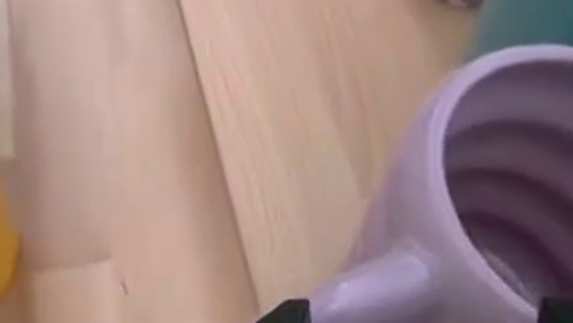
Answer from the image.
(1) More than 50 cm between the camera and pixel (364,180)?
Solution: Nope.
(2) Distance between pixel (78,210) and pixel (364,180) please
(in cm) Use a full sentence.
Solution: The segment joining pixel (78,210) and pixel (364,180) has a length of 21.2 cm.
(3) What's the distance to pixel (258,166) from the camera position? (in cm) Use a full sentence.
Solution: The z-distance from the camera to pixel (258,166) is 25.3 cm.
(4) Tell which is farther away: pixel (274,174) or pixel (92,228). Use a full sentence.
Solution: Between pixel (274,174) and pixel (92,228), the greater distance from the camera belongs to pixel (92,228).
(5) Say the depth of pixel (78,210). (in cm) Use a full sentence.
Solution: The picture puts pixel (78,210) at a depth of 40.0 cm.
